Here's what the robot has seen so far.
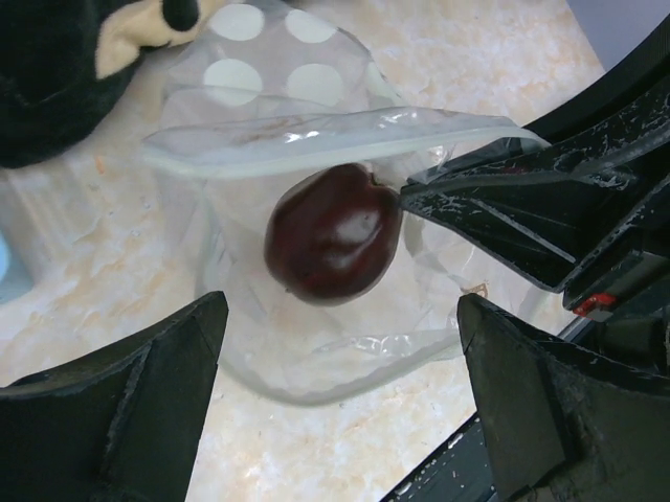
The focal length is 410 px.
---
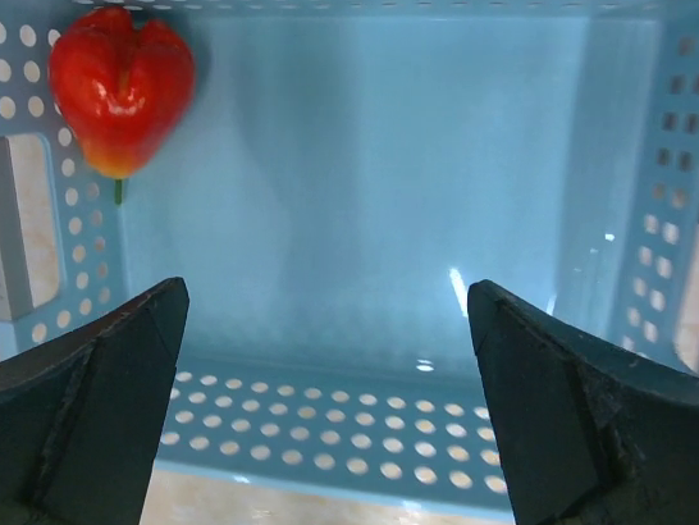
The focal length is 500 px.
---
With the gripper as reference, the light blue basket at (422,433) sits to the right.
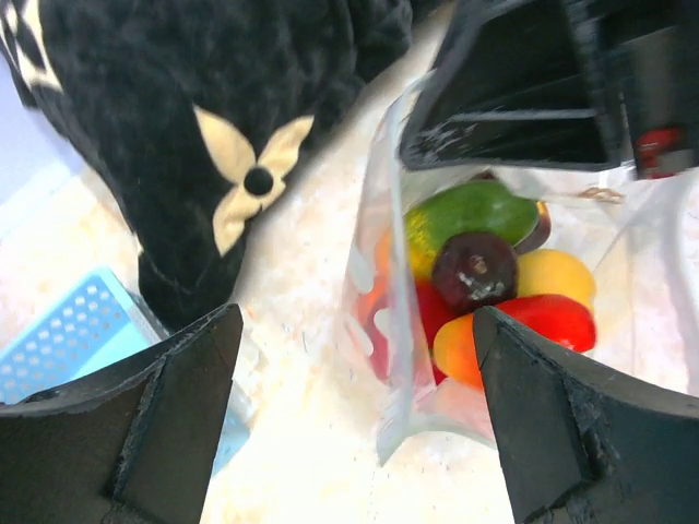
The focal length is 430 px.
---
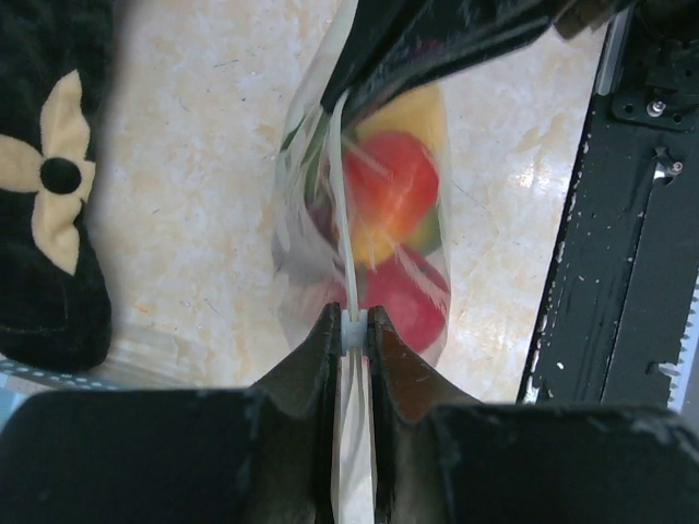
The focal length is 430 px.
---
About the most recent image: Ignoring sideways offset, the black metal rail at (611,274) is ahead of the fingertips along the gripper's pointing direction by 5.8 in.
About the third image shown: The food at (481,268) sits 4.2 in from the gripper's fingertips.
